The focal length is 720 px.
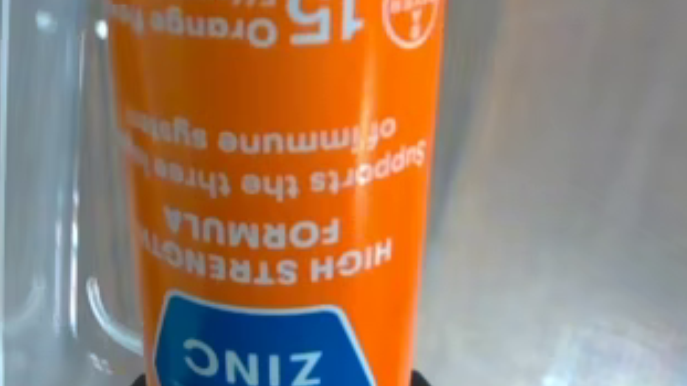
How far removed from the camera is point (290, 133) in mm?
57

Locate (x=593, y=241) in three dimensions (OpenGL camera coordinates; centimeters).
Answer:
(8.0, -1.5, -23.9)

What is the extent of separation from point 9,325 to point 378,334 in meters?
0.183

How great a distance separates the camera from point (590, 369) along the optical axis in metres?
0.261

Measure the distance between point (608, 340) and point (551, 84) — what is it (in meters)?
0.098

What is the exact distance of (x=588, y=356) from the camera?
0.258 m

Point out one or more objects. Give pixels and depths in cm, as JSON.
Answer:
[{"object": "orange tube", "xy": [272, 177], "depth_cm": 5.9}]

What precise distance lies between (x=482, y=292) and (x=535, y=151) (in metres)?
0.050

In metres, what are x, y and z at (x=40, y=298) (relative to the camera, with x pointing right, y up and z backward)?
(-0.092, -0.032, -0.212)

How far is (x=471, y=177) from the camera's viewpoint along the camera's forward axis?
22.2 centimetres

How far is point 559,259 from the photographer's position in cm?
24.0

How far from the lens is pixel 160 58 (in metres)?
0.057

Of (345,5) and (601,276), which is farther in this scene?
(601,276)

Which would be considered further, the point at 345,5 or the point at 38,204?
the point at 38,204

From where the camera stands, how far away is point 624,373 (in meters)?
0.264

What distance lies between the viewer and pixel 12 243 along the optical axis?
0.203m

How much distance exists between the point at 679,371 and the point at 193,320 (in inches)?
9.78

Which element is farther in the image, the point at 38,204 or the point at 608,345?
the point at 608,345
